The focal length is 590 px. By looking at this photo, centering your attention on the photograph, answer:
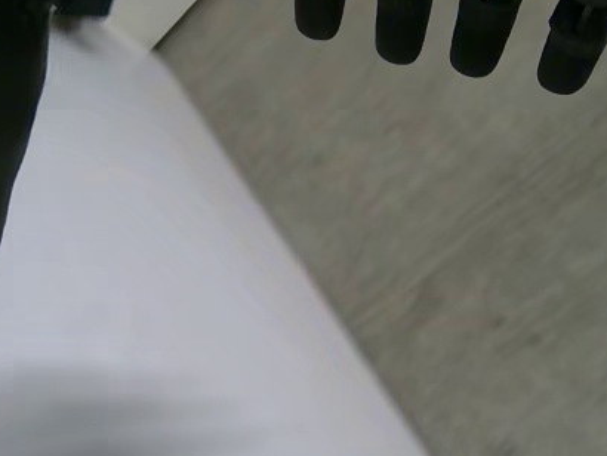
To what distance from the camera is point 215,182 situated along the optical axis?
27.96 inches

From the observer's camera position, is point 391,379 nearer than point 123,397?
No

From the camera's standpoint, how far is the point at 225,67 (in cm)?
89.3

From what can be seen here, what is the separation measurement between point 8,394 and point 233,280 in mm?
298

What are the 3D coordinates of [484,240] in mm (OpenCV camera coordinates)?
(202, 15, 656)

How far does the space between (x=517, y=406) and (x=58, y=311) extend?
1.584 feet

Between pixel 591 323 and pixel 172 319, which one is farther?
pixel 591 323

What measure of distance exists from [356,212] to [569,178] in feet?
0.803

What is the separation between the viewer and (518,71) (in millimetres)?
685

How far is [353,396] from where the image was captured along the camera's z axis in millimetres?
568

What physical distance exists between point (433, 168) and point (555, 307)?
21.2 centimetres

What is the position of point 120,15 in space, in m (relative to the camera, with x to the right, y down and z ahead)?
(-0.270, -0.312, 0.875)

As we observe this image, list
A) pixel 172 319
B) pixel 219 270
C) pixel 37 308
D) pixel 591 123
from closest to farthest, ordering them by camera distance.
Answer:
pixel 37 308 → pixel 172 319 → pixel 219 270 → pixel 591 123

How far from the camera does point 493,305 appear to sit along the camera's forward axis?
63.4 cm

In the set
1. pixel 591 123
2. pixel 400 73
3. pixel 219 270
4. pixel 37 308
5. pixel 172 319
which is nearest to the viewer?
pixel 37 308

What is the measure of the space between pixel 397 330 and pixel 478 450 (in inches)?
6.16

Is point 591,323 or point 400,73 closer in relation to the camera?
point 591,323

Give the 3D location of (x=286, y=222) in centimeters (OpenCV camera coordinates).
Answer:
(-2.3, -0.6, 78.0)

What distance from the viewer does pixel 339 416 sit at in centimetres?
50.0

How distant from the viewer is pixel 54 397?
25.4 cm

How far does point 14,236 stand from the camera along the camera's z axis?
1.038 feet

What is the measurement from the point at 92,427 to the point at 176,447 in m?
0.053

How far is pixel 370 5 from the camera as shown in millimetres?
799
